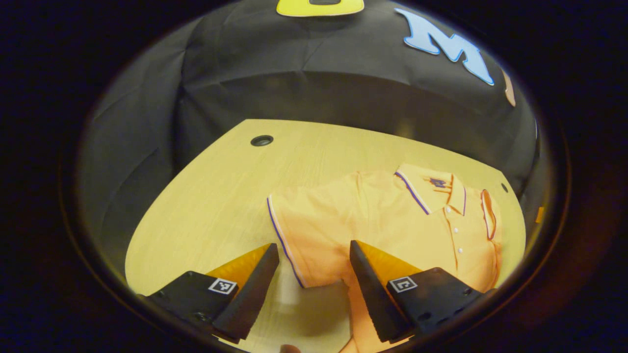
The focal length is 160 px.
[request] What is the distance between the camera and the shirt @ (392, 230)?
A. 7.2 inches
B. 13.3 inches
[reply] A
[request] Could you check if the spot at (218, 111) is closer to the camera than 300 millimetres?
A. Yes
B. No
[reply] B
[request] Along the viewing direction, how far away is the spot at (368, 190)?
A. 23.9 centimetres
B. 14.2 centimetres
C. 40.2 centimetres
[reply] A
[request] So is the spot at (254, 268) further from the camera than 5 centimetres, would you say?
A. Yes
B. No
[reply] A
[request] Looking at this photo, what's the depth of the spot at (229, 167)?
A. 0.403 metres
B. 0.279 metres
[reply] B
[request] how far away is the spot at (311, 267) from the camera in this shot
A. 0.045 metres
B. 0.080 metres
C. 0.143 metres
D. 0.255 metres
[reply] C
